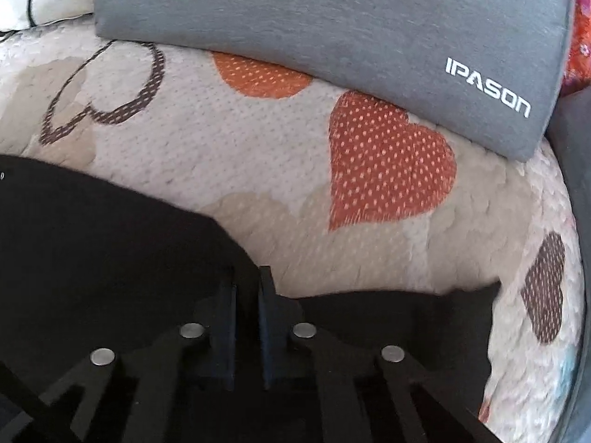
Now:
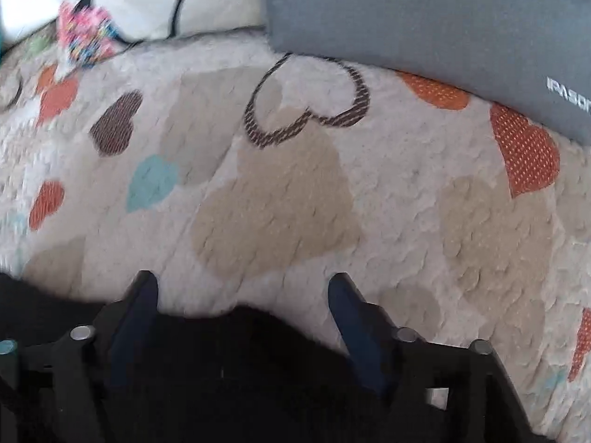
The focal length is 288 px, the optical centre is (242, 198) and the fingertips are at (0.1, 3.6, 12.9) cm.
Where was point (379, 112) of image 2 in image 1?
[162, 104]
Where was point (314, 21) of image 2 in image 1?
[134, 2]
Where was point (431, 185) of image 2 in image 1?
[184, 200]
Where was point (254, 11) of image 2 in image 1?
out of view
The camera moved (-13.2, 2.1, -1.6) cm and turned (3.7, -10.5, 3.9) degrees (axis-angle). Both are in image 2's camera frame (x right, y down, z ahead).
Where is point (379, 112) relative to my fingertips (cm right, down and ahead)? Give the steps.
Match in image 1: (162, 104)
Lens distortion: too large to triangulate
Depth ≈ 20.3 cm
Right of the camera ≈ 10.9 cm
Down from the camera ≈ -6.8 cm
Offset = (right, down, depth) - fingertips = (10.9, -6.8, 20.3) - (0.1, 3.6, 12.9) = (10.8, -10.4, 7.4) cm
Is that point where the fingertips would close? no
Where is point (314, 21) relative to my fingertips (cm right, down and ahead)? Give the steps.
Match in image 1: (134, 2)
Lens distortion: too large to triangulate
Depth ≈ 22.0 cm
Right of the camera ≈ 6.5 cm
Down from the camera ≈ -16.1 cm
Offset = (right, down, depth) - fingertips = (6.5, -16.1, 22.0) - (0.1, 3.6, 12.9) = (6.4, -19.7, 9.1) cm
Is that point where the fingertips would close? no
